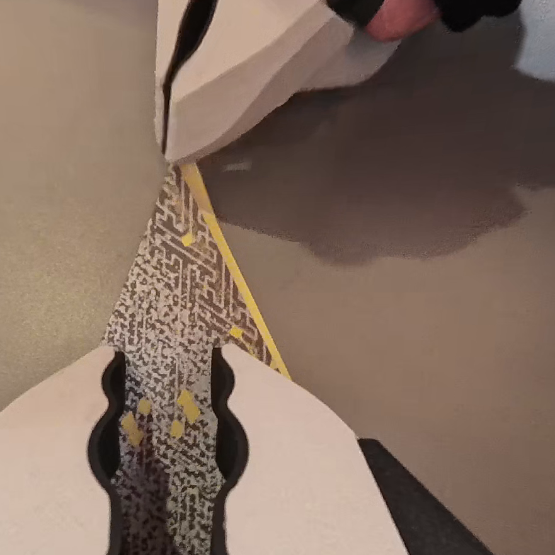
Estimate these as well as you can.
**Question:** Calculate the distance from the paper at 177,283 to the spot at pixel 487,127. A rough figure will do. Answer in a sentence.
**Answer:** That's roughly 11 cm.

**Question:** How far into the scene is the spot at pixel 164,407, counting from the camera? A rough figure will do. Tell me briefly.
**Answer:** 14 cm from the camera.

**Question:** Now determine: the paper at 177,283 or the spot at pixel 487,127, which is farther from the camera? Answer in a sentence.
**Answer:** The spot at pixel 487,127 is farther.

**Question:** Give me the range from the camera to the spot at pixel 412,338. A rough figure will do. Tell me briefly.
**Answer:** Looks like 16 cm.

**Question:** Report the point-to-point distance between the spot at pixel 217,122 and the spot at pixel 40,275. A rough figure will do. Answer in a sentence.
**Answer:** It's about 7 cm.

**Question:** Work out how far the spot at pixel 391,322 is from the camera's viewpoint. A rough figure will do. Answer in a sentence.
**Answer:** It's about 16 cm away.

